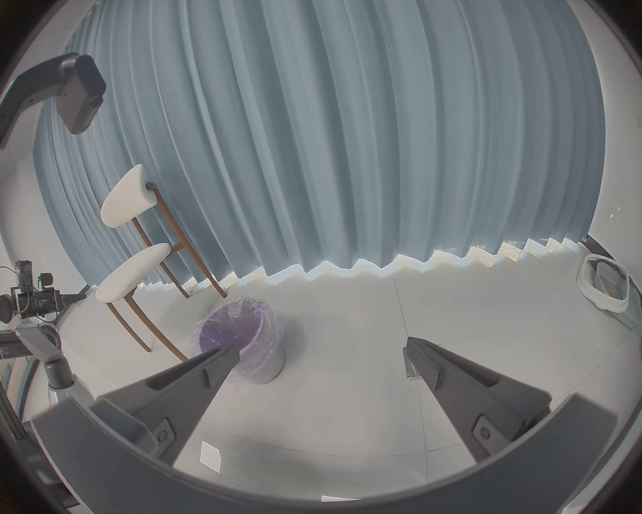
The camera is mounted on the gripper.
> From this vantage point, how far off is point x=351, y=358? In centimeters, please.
55.7
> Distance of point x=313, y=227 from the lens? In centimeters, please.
85.1
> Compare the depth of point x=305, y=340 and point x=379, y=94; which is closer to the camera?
point x=379, y=94
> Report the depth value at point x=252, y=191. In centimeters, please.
75.1
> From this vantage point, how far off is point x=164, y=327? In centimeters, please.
83.8
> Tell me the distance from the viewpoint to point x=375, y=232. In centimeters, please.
76.6
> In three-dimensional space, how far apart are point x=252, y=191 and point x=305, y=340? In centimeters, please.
65.9
